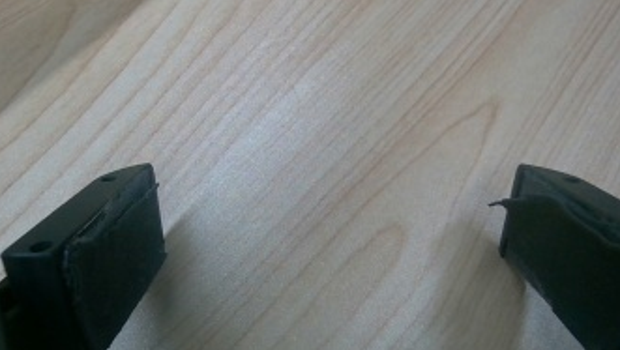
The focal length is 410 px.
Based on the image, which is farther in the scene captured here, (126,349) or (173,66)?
(173,66)

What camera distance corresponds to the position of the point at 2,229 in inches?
3.92

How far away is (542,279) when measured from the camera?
0.256ft

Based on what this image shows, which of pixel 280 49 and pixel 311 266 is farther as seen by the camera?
pixel 280 49

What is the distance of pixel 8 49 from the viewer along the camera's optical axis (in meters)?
0.125

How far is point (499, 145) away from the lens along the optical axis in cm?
11.3

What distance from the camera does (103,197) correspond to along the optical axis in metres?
0.072

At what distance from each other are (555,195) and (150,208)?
77 mm

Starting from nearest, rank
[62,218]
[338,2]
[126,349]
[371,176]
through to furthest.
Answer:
[62,218] → [126,349] → [371,176] → [338,2]

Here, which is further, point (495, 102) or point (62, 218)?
point (495, 102)

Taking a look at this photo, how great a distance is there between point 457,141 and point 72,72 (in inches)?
4.52

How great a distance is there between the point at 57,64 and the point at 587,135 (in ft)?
0.513

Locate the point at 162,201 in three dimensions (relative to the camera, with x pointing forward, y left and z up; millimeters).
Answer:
(104, 38, -7)

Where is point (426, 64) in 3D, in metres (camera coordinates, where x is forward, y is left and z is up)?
(0.125, -0.035, 0.033)

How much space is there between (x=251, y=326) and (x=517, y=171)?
0.217 feet

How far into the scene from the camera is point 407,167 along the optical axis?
10.9 cm

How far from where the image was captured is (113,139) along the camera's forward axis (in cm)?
11.2

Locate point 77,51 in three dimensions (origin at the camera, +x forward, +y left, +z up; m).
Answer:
(0.125, 0.072, 0.038)

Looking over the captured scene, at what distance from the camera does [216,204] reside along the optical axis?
104mm

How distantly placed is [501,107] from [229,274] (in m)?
0.089

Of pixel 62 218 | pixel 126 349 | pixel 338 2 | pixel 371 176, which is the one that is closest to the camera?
pixel 62 218

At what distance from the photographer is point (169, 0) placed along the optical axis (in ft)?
0.444

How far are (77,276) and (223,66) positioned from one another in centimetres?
8.1
